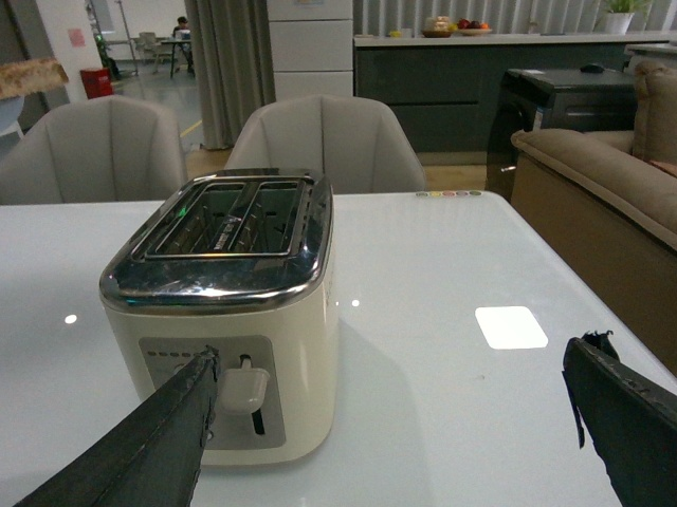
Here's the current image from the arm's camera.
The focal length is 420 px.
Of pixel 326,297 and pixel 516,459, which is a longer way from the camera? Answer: pixel 516,459
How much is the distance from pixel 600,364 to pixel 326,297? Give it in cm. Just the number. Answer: 21.9
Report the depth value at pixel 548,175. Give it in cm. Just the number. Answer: 144.1
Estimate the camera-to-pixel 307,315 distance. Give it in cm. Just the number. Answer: 27.4
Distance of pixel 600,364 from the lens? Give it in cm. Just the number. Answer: 8.6
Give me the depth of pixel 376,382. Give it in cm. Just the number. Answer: 43.7
